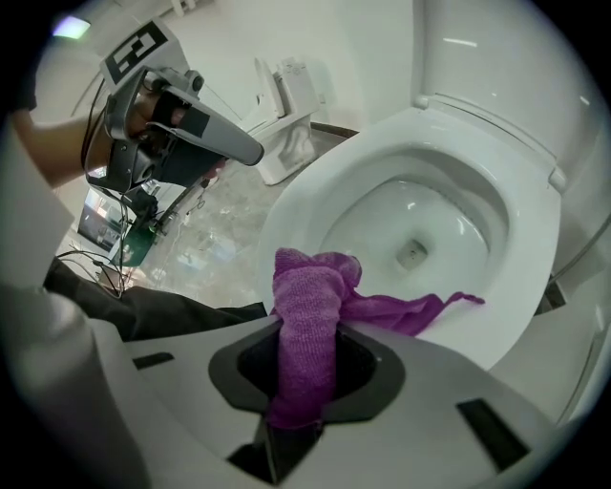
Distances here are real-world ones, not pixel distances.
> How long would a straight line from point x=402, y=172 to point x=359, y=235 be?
0.185 m
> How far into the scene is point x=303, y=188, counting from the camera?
0.204 m
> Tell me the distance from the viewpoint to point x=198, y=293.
0.870 m
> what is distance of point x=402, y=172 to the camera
0.275 m
